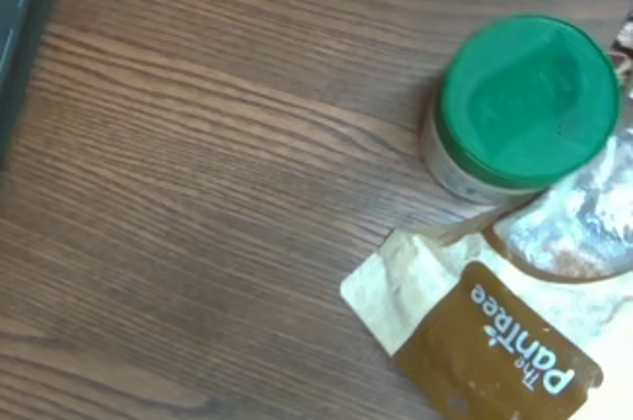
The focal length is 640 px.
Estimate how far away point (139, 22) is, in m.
0.349
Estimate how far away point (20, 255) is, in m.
0.341
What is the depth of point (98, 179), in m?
0.341
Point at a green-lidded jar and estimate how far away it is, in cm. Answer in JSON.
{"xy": [521, 117], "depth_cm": 23.1}
